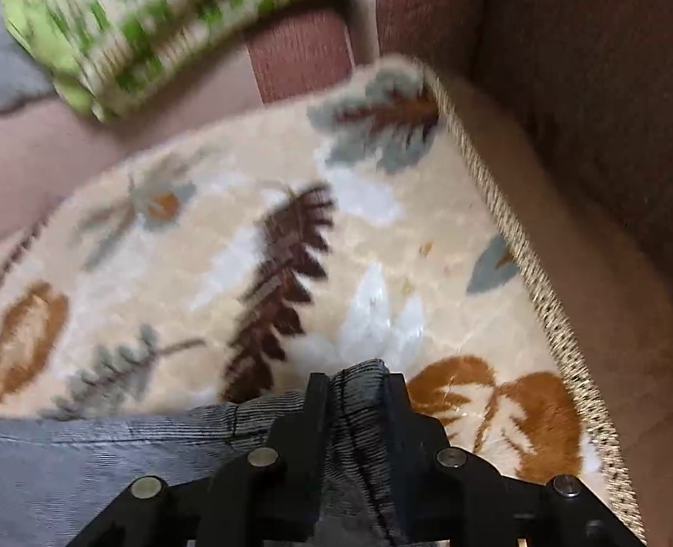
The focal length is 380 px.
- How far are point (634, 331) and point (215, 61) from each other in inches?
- Just about 16.1 in.
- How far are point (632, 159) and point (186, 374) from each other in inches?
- Just about 12.7 in.
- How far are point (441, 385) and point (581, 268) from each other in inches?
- Just about 4.6 in.
